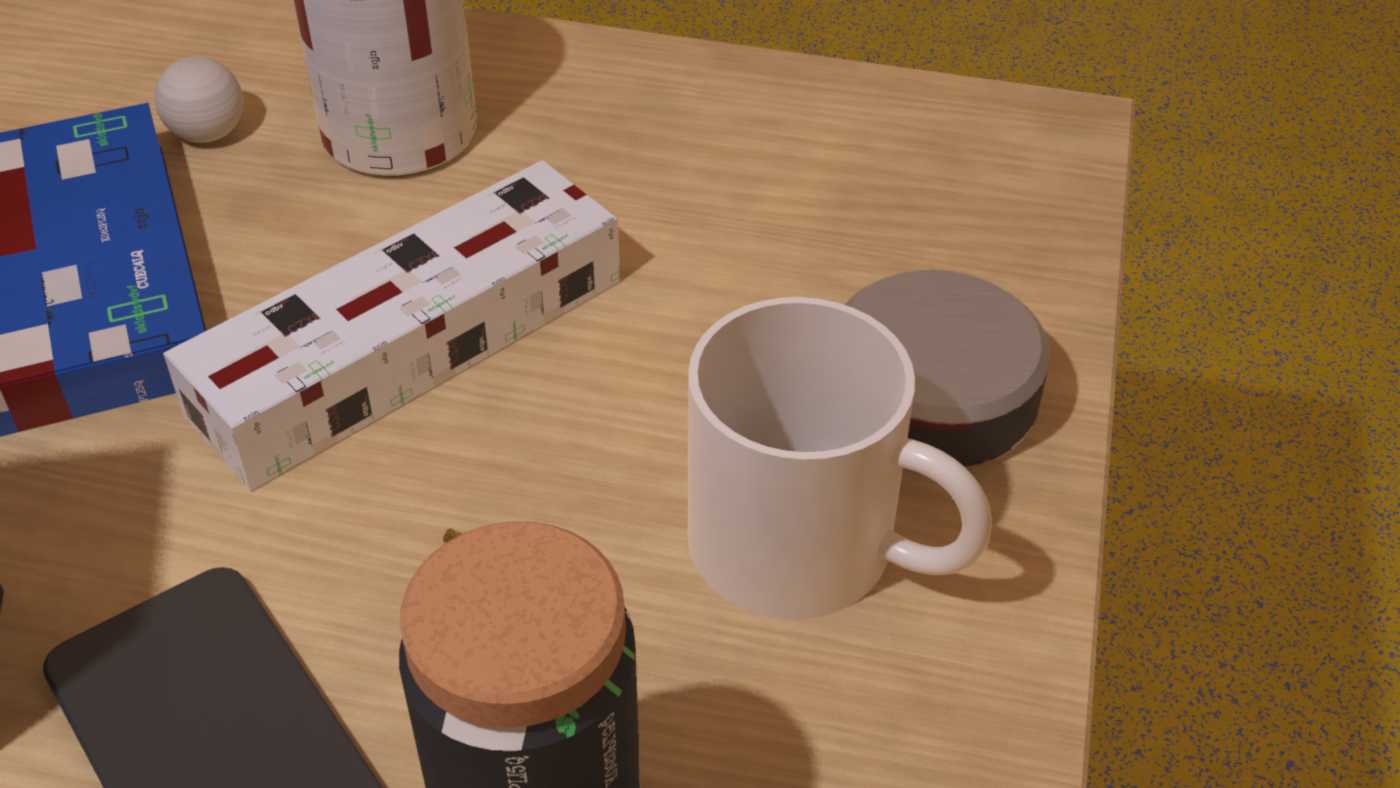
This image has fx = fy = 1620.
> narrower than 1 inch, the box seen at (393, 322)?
No.
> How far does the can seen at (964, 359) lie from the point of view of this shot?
Approx. 24.6 inches.
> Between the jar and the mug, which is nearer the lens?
The jar.
